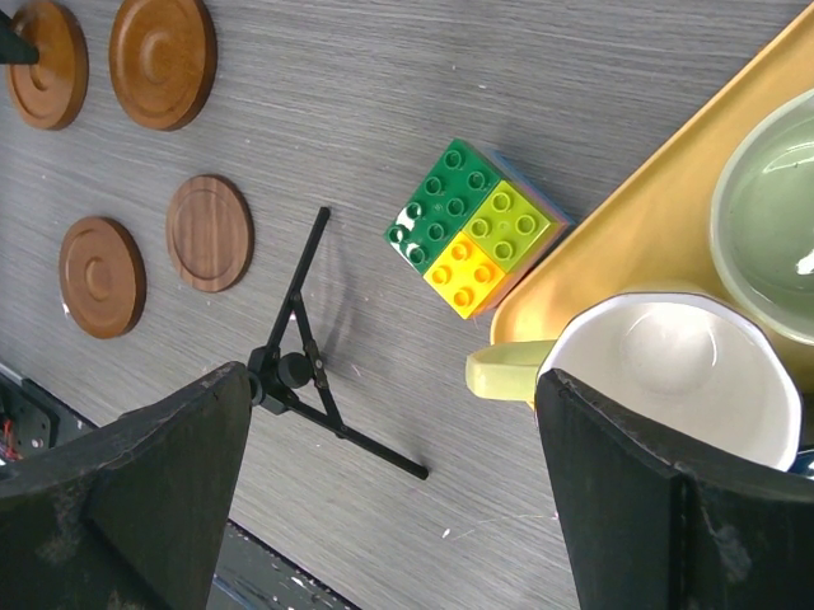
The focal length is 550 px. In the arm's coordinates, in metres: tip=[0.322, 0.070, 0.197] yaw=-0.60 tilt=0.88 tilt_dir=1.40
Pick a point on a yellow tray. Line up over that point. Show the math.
Yellow tray: pixel (640, 244)
Spot straight below the gripper: (542, 316)
Error right in the image ≈ 0.051 m
Error up in the image ≈ 0.041 m
Image right, in the arm's axes = (cos(yaw), sin(yaw)) = (cos(-0.60), sin(-0.60)) = (0.825, -0.565)
Image up, in the arm's axes = (-sin(yaw), cos(yaw)) = (0.565, 0.825)
Move = error right × image right + error up × image up = 0.051 × (0.825, -0.565) + 0.041 × (0.565, 0.825) = (0.065, 0.005) m
New position = tip + move = (0.322, 0.070) + (0.065, 0.005) = (0.387, 0.075) m
Distance to move = √(0.065² + 0.005²) = 0.065 m
Lined up before moving (within 0.02 m)? 0.065 ≥ 0.02, so no
